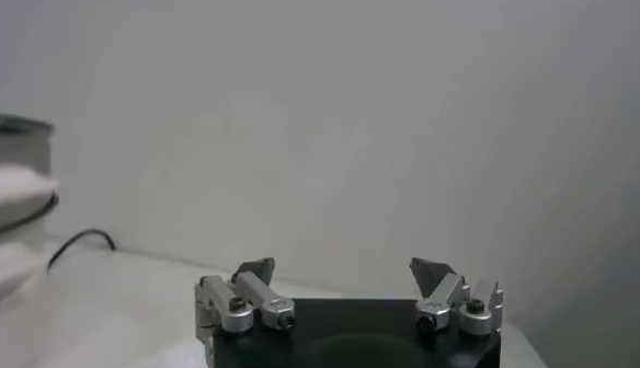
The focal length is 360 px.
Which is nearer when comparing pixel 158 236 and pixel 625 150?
pixel 625 150

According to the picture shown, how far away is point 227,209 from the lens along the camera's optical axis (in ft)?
1.896

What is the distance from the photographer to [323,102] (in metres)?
0.528

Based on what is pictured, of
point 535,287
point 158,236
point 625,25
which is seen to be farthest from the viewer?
point 158,236

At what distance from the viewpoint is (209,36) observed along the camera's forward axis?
53.6 centimetres

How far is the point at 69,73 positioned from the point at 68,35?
5.8 cm

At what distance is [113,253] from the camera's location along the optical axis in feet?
1.983

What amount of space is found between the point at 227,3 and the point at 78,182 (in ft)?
1.264

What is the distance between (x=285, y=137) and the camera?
0.545m

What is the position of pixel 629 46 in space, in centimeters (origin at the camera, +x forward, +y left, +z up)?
(46.4, -40.6, 18.0)

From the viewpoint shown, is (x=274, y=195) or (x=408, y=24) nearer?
(x=408, y=24)

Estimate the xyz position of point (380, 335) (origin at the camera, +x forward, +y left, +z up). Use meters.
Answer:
(0.140, -0.024, -0.059)

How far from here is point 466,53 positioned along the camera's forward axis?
489mm

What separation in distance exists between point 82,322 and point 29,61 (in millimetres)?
446

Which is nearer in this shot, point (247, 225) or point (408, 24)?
point (408, 24)

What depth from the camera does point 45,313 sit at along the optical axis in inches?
14.12

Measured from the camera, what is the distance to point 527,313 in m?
0.549

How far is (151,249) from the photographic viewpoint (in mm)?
608

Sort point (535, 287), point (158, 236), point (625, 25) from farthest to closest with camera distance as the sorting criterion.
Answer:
point (158, 236) → point (535, 287) → point (625, 25)

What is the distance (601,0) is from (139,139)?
68.1 cm

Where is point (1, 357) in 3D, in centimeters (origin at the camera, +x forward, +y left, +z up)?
(29.5, 25.4, -13.9)

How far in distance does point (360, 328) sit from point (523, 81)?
0.474m

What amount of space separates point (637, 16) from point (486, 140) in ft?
0.778
